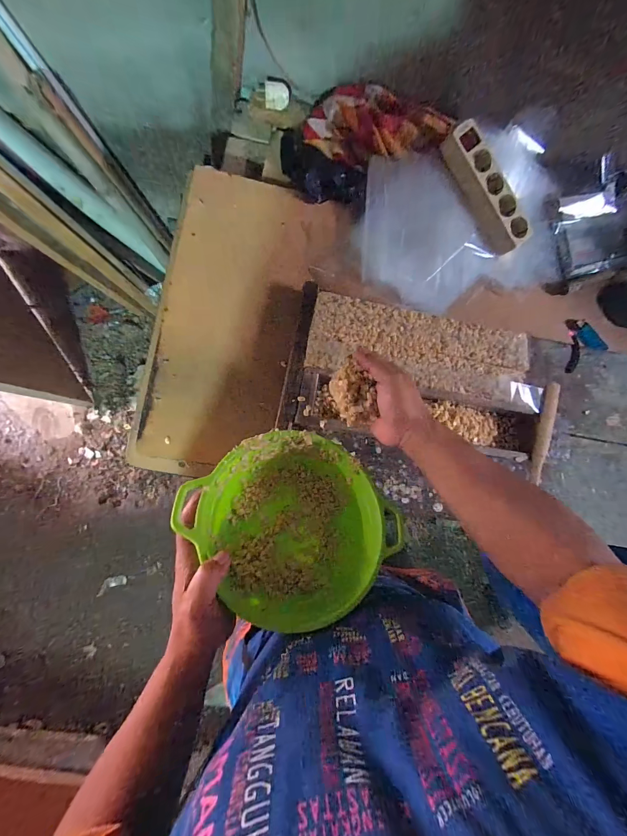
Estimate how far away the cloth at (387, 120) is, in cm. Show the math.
Endpoints: (321, 96), (438, 146)
True size ≈ 23.0 cm
Apparent size = √((438 − 321)² + (146 − 96)²) = 127 px
Focal length ≈ 320 px
Distance = focal length × true size / apparent size = 320 × 23.0 / 127 = 58.0 cm
